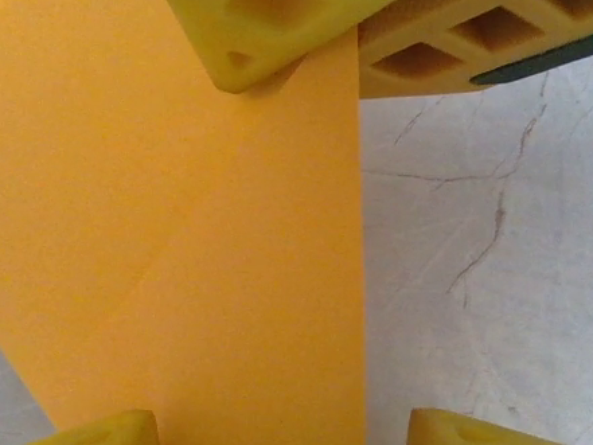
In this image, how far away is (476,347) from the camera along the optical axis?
0.120 meters

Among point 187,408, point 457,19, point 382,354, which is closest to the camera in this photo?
point 457,19

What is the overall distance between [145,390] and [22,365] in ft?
0.116

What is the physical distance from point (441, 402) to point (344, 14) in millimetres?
88

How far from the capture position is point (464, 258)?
126mm

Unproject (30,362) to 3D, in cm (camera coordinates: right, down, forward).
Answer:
(-6.0, 3.1, 11.4)

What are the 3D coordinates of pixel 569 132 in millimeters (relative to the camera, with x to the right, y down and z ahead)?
(70, -23, 137)

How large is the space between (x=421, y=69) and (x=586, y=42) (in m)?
0.021

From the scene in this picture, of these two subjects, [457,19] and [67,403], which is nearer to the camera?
[457,19]

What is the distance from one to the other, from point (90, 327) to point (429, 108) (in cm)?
9.8

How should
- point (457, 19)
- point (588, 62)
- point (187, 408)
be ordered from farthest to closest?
point (588, 62), point (187, 408), point (457, 19)

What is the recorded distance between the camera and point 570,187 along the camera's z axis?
0.132 metres

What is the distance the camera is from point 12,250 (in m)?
0.115

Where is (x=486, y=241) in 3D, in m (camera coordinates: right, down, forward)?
(0.045, 0.005, 0.128)

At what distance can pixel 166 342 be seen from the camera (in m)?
0.099

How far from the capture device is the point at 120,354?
104mm

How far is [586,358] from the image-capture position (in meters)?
0.120

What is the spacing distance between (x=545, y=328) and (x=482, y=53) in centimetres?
7.5

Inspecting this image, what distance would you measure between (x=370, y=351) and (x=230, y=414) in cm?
3.9

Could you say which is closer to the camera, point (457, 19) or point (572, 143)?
point (457, 19)

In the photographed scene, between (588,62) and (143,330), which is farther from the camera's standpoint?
(588,62)

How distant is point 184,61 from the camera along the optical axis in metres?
0.100

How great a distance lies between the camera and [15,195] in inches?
4.54
